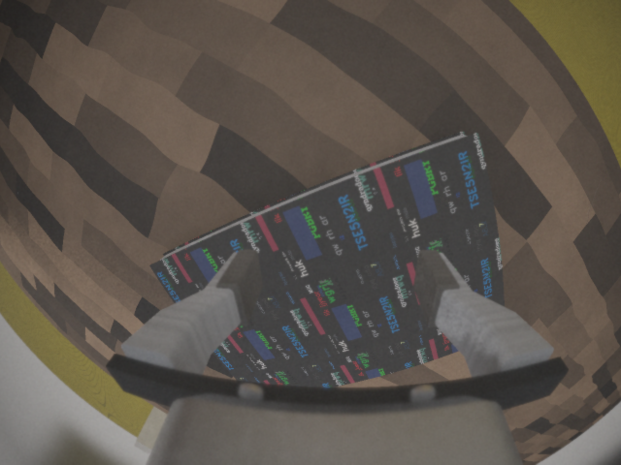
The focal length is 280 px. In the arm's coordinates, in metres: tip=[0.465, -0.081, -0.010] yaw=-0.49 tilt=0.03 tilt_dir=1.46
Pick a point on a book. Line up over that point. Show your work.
Book: at (351, 266)
Where the gripper would land: (338, 241)
Offset right in the image ≈ 0.006 m
Offset up in the image ≈ -0.014 m
Image right, in the arm's axes = (cos(yaw), sin(yaw)) = (cos(-0.49), sin(-0.49)) = (0.882, -0.471)
Image up, in the arm's axes = (-sin(yaw), cos(yaw)) = (0.471, 0.882)
Move = offset right × image right + offset up × image up = 0.006 × (0.882, -0.471) + (-0.014) × (0.471, 0.882) = (-0.001, -0.015) m
Target = tip + move = (0.465, -0.081) + (-0.001, -0.015) = (0.464, -0.096) m
Length of the move = √((-0.001)² + (-0.015)²) = 0.015 m
Lined up already (within 0.02 m)? 0.015 < 0.02, so yes
